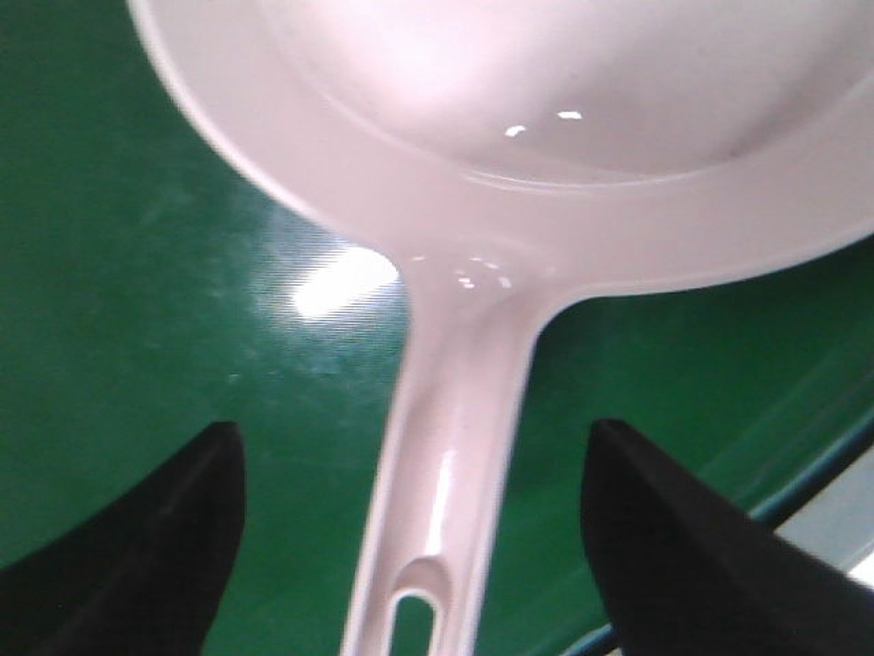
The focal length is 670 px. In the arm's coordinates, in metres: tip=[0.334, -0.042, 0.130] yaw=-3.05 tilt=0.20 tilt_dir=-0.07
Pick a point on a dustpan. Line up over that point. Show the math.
Dustpan: pixel (451, 463)
Spot straight below the gripper: (445, 379)
Offset right in the picture ≈ 0.002 m
Offset up in the picture ≈ -0.020 m
Picture right, in the arm's axes = (cos(yaw), sin(yaw)) = (cos(-3.05), sin(-3.05)) = (-0.996, -0.091)
Picture up, in the arm's axes = (-sin(yaw), cos(yaw)) = (0.091, -0.996)
Move = offset right · picture right + offset up · picture up = 0.002 · (-0.996, -0.091) + (-0.020) · (0.091, -0.996) = (-0.004, 0.020) m
New position = tip + move = (0.334, -0.042) + (-0.004, 0.020) = (0.330, -0.022) m
Distance to move = √((-0.004)² + 0.020²) = 0.02040 m
Lined up before moving (within 0.02 m)? 0.02040 ≥ 0.02, so no
